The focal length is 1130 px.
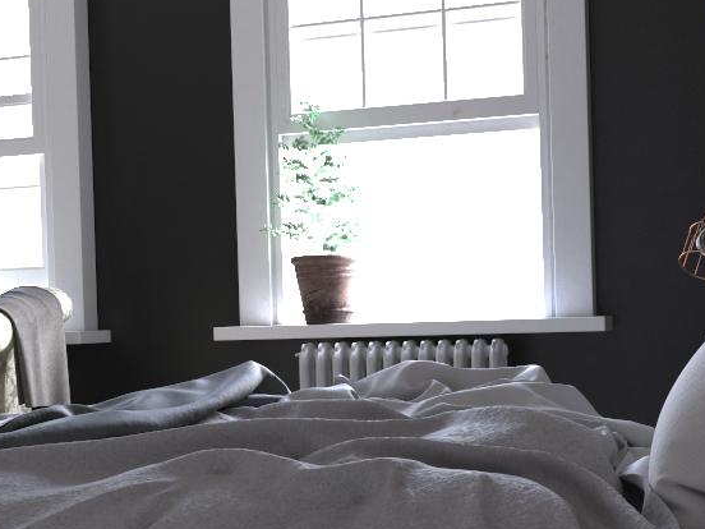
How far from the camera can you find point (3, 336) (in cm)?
493

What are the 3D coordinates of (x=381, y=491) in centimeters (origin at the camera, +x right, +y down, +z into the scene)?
(4, 33, 166)

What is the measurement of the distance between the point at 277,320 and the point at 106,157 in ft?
4.61

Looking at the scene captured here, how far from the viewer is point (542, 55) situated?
216 inches

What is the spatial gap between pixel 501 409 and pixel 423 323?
3.30m

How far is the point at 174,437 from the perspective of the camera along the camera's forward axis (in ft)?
6.99

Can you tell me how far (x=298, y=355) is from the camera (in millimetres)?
5682

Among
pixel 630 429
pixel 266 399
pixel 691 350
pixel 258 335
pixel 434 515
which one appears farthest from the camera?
pixel 258 335

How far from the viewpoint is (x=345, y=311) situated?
18.5ft

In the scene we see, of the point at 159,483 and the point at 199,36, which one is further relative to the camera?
the point at 199,36

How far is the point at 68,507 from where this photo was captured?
1.76 meters

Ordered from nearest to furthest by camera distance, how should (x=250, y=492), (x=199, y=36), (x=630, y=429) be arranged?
1. (x=250, y=492)
2. (x=630, y=429)
3. (x=199, y=36)

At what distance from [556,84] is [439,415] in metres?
3.44

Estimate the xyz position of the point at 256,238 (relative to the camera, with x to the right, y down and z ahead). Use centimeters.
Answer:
(-50, -13, 594)

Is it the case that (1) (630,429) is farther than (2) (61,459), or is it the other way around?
(1) (630,429)

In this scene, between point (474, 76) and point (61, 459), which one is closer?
point (61, 459)

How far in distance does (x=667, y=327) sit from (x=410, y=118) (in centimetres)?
163

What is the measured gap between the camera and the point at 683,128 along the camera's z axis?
536 centimetres

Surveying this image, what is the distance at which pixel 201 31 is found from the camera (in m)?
6.24

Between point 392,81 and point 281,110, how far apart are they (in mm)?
609

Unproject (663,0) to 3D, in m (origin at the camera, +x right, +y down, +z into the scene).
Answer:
(1.48, -1.26, 5.41)

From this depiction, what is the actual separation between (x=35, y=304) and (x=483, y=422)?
11.4 ft

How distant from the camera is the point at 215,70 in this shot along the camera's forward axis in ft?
20.4
